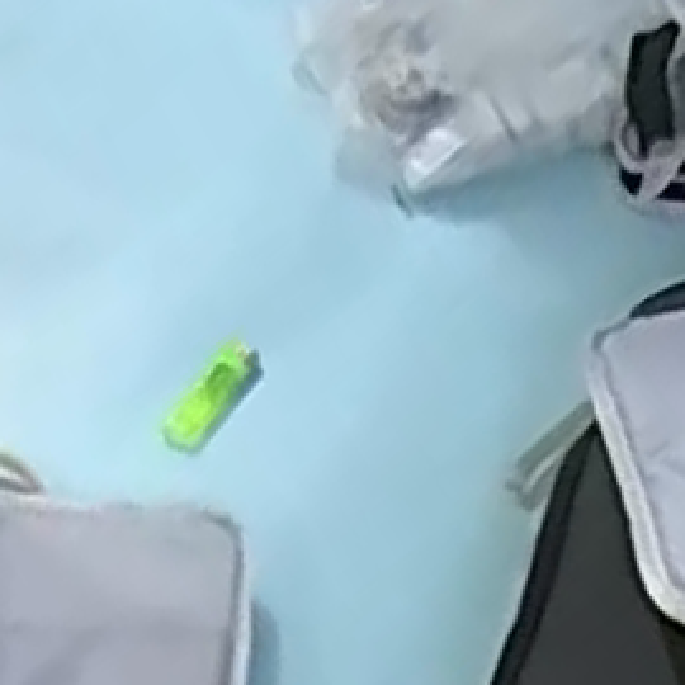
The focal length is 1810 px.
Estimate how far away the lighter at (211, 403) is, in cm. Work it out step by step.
Opposite edges: (252, 347), (170, 448)
True size ≈ 7.6 cm
Apparent size = √((252 - 170)² + (448 - 347)²) = 130 px
Depth = focal length × true size / apparent size = 1810 × 7.6 / 130 = 105.8 cm
